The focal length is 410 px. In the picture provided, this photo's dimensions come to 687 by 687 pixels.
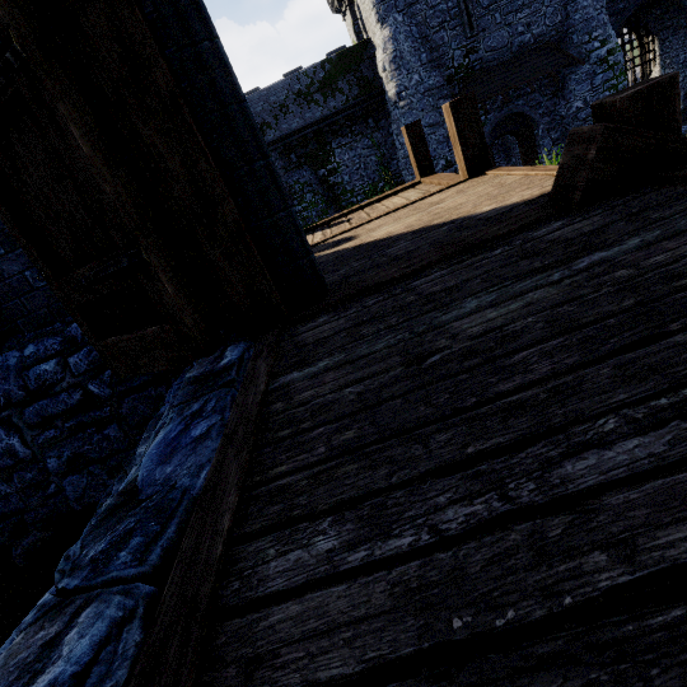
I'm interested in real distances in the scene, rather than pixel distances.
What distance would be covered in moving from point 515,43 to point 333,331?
974 inches

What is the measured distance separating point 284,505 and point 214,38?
2.76 m

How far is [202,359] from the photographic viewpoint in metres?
2.86

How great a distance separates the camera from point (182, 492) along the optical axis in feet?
5.61

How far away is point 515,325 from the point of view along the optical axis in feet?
5.64

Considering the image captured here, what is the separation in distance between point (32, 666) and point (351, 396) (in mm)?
1270

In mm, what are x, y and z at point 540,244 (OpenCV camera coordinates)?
(1162, -582, 2411)

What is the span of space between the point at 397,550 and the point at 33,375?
13.2ft

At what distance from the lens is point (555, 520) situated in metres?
0.91

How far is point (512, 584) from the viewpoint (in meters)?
0.83

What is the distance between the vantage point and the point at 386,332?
85.5 inches

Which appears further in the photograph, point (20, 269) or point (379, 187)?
point (379, 187)

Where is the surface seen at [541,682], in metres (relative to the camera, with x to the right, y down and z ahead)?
(0.33, 0.57, 0.68)

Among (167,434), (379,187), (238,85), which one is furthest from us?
(379,187)

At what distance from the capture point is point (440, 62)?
20495 mm

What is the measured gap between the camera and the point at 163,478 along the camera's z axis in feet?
6.02

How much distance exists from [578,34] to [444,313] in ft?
84.7

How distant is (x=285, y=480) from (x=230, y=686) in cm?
60

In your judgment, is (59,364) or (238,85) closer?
(238,85)

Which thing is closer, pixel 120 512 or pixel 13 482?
pixel 120 512

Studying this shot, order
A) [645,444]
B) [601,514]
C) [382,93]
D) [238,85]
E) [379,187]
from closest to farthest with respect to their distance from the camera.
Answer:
[601,514], [645,444], [238,85], [382,93], [379,187]

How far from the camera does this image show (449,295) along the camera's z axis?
2.27 metres

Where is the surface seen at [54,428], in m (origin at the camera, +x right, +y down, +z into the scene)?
(-2.68, 0.79, 3.76)
